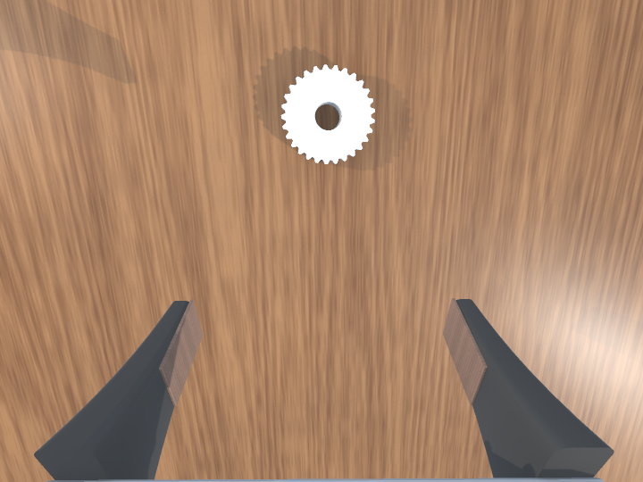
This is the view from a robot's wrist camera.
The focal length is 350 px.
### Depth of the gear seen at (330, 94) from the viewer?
17.8 cm.

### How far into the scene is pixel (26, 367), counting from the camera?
22.6 cm.

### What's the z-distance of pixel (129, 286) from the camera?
21.5 cm.

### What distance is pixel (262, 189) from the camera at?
20.3 cm.

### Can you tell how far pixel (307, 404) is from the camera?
24.5 cm.

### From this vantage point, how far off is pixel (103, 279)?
21.3 cm.

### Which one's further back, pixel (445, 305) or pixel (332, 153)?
Pixel (445, 305).

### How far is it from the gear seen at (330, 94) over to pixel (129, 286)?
16.4 cm.

